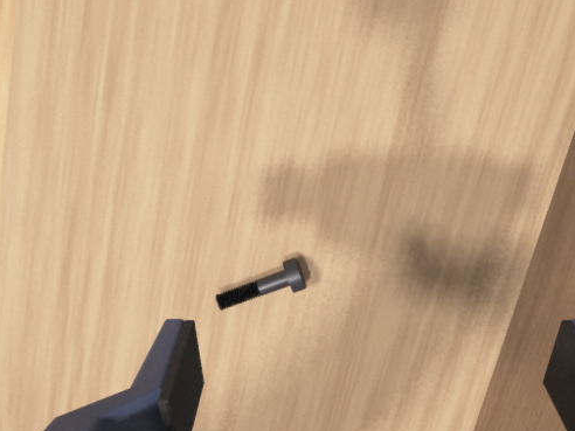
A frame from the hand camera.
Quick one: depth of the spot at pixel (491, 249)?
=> Approximately 11.8 inches
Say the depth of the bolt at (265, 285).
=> Approximately 11.2 inches
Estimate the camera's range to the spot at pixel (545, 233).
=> Approximately 50.6 inches
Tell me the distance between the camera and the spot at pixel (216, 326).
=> Approximately 12.0 inches
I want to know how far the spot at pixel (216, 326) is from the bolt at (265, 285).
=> Approximately 1.8 inches
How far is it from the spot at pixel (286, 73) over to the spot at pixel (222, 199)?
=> Approximately 3.0 inches
